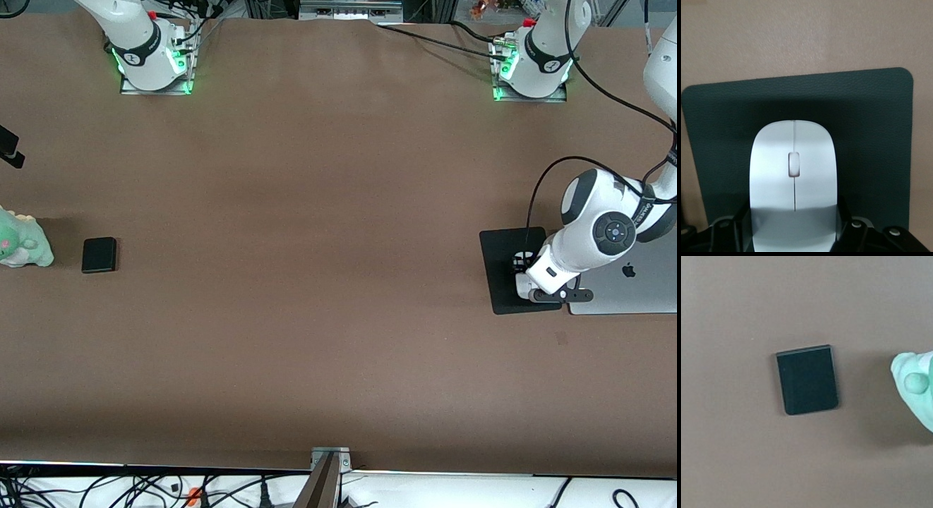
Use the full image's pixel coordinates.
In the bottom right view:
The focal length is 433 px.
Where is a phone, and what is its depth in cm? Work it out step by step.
Location: (807, 380)
Opposite edges: (803, 349), (813, 413)
Span in the image = √((813 - 803)² + (413 - 349)²) = 65 px
Actual span ≈ 8.6 cm
Distance = focal length × actual span / span in the image = 433 × 8.6 / 65 = 57.3 cm
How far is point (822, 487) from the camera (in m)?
0.597
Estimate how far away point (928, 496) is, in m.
0.591
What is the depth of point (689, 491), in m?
0.607
